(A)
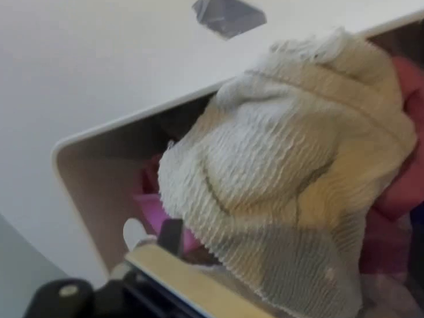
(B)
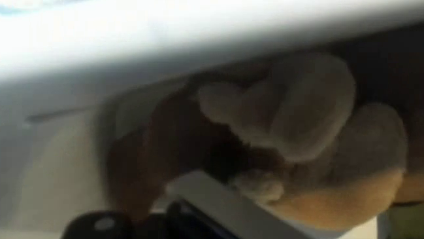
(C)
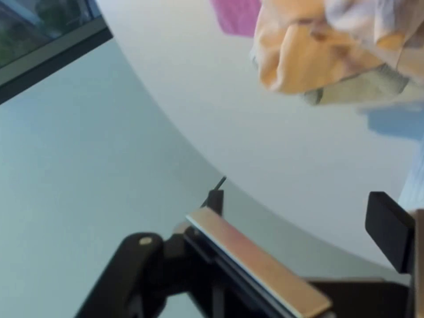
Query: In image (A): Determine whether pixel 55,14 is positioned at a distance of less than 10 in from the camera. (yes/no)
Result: no
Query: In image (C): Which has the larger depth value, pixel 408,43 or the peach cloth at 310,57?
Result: the peach cloth at 310,57
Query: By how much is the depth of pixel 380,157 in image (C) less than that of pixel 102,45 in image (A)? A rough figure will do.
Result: 3 in
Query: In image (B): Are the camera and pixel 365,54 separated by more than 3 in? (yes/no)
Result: yes
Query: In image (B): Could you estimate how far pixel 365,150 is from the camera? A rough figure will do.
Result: 5 in
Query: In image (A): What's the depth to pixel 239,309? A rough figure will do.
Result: 3 in
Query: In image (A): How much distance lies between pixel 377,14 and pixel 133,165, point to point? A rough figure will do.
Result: 10 in
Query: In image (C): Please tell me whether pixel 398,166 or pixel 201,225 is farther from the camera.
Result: pixel 398,166
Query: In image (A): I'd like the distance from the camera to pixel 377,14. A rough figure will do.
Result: 14 in
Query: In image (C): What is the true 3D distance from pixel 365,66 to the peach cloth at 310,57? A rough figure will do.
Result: 2 in
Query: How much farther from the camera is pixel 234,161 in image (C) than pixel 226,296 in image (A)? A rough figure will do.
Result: 18 in
